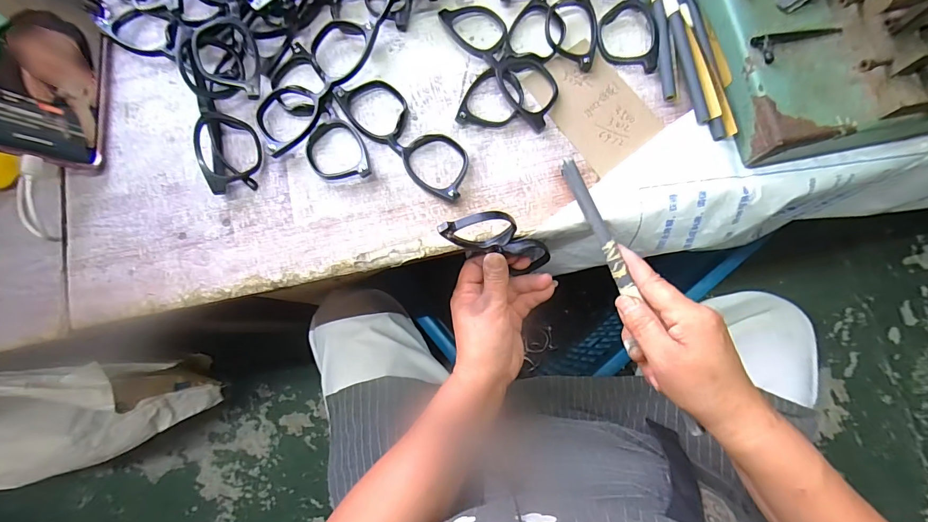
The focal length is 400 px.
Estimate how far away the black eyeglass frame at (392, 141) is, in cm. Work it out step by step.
Opposite edges: (334, 89), (459, 197)
Actual size ~ 13.9 cm
Size in the image = sqrt((459 - 334)**2 + (197 - 89)**2) = 165 px
Depth = focal length * actual size / size in the image = 400 * 13.9 / 165 = 33.7 cm
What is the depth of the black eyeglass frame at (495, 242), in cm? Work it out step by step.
Opposite edges: (458, 219), (546, 264)
Actual size ~ 7.8 cm
Size in the image = sqrt((546 - 458)**2 + (264 - 219)**2) = 99 px
Depth = focal length * actual size / size in the image = 400 * 7.8 / 99 = 31.5 cm
